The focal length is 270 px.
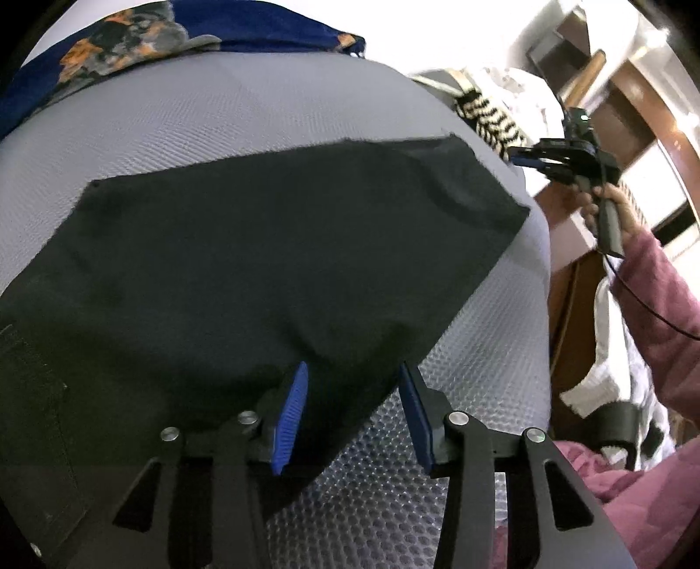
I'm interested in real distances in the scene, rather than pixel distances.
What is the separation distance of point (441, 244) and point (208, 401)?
0.718 ft

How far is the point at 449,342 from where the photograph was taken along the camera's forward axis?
0.19m

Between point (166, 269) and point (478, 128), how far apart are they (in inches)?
34.15

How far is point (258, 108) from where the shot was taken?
0.780 ft

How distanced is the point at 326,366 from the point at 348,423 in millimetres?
34

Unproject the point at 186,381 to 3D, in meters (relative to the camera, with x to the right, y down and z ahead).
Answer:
(-0.082, 0.043, 0.112)

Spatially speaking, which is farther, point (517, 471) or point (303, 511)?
point (303, 511)

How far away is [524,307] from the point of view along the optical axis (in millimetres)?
237

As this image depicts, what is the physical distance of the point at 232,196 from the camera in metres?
0.17

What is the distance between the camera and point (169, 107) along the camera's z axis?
0.19 meters

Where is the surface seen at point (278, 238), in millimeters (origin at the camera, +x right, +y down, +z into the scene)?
(-47, -38, 171)

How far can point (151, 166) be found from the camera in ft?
0.52

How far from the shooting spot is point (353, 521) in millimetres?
103

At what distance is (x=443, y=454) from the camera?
6.5cm

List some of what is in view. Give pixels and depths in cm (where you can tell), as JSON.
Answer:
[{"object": "grey textured mat", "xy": [218, 114], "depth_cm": 21.1}, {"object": "dark blue floral cloth", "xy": [145, 39]}]

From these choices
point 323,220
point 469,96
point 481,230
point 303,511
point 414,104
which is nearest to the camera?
point 303,511

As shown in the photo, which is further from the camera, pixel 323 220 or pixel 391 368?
pixel 323 220

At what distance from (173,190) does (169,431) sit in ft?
0.53
